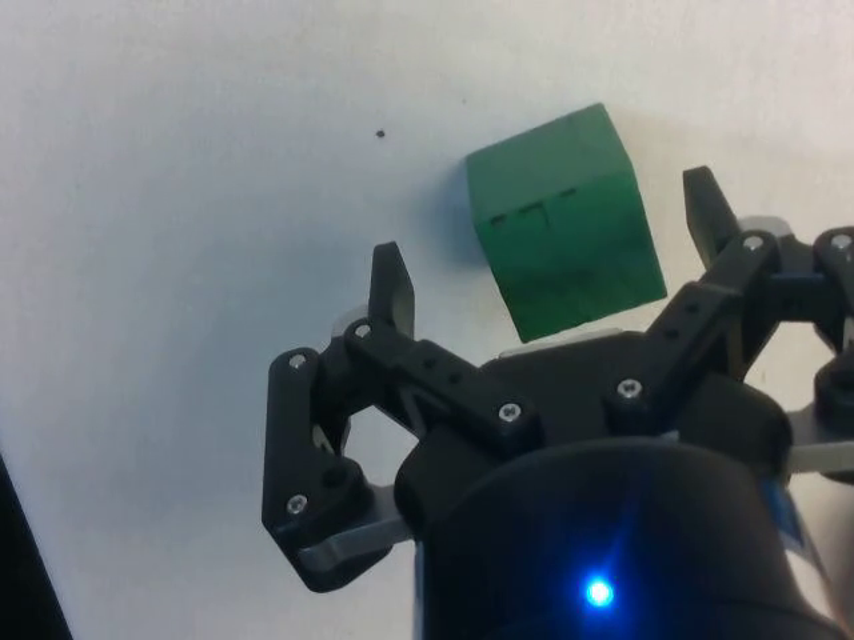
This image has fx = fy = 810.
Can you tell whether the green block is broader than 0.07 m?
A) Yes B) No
B) No
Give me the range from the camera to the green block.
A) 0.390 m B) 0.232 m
B) 0.232 m
